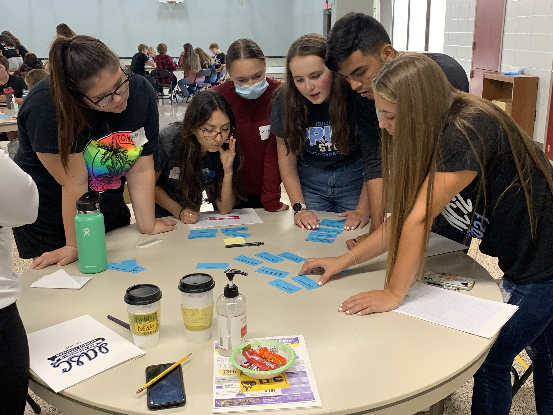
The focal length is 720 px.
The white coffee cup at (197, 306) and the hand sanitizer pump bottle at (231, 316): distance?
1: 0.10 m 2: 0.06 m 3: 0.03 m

1

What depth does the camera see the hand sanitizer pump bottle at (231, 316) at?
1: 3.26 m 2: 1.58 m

2

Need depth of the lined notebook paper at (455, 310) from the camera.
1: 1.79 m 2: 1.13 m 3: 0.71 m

1

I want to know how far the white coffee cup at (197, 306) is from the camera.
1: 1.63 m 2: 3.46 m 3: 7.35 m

1

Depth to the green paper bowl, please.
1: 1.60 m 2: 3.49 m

1

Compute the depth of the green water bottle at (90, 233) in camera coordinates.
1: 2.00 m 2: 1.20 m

1

